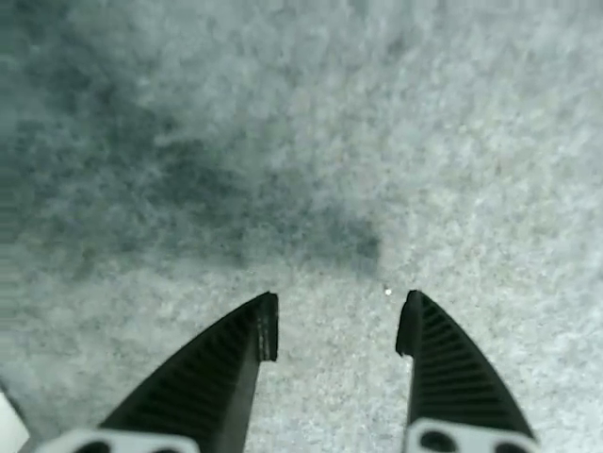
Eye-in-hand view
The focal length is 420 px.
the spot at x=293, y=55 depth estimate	4in
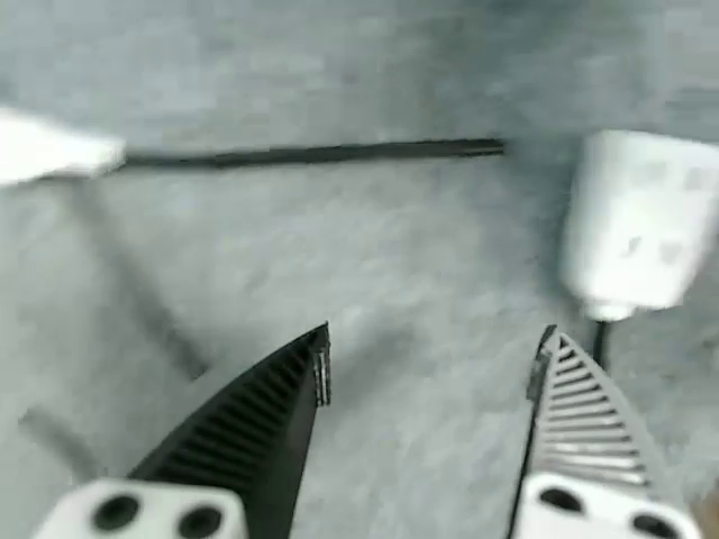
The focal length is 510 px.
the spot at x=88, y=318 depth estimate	8in
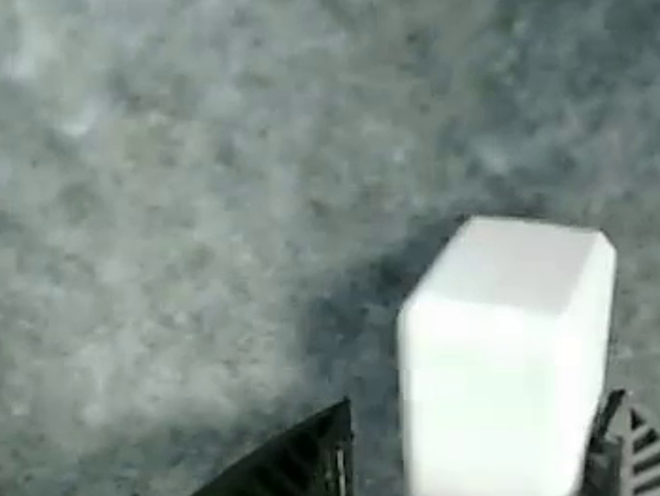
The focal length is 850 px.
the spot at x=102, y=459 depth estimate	5in
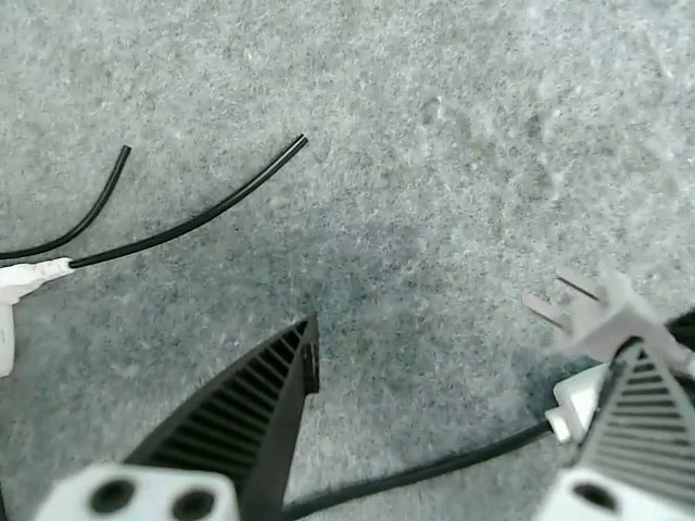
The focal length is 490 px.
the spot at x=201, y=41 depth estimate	10in
